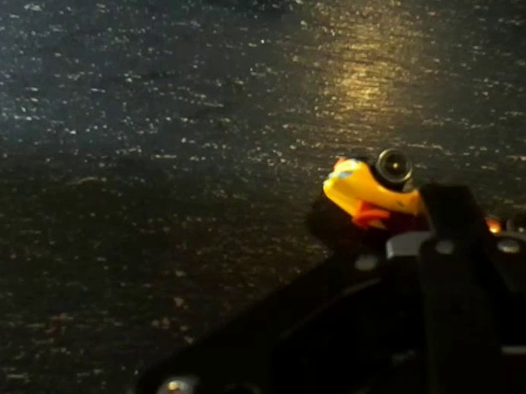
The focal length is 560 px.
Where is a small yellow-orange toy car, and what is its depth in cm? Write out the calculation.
Position in the image: (369, 189)
Edges: (366, 160), (379, 227)
Size in pixels = sqrt((379 - 366)^2 + (227 - 160)^2) = 68 px
Physical size: about 2.4 cm
Distance from the camera = focal length * physical size / size in pixels = 560 * 2.4 / 68 = 19.8 cm
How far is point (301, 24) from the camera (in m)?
0.213
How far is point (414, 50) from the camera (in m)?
0.220
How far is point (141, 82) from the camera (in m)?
0.196
